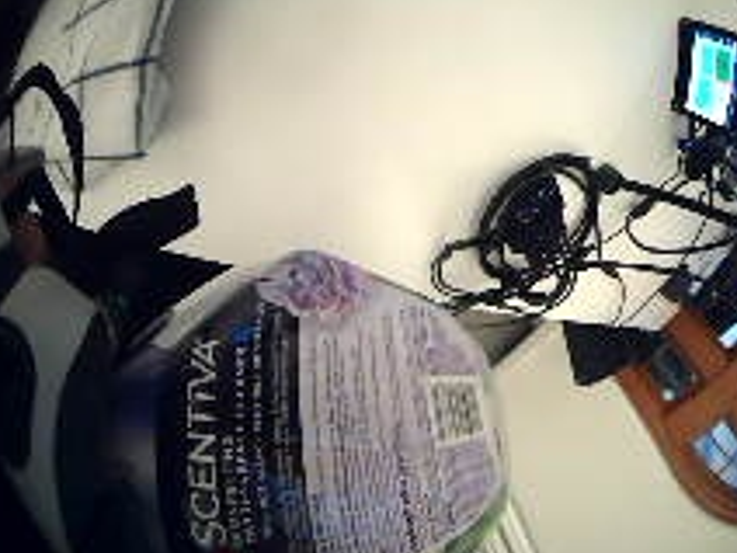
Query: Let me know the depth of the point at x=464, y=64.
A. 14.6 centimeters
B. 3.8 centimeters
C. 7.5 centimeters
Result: A
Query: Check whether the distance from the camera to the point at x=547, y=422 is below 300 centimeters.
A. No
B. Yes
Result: B
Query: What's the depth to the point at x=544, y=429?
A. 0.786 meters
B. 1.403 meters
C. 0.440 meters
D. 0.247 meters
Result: B
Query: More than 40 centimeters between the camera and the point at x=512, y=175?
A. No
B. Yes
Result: A
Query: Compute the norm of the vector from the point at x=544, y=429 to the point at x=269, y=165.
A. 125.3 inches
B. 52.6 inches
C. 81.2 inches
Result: C
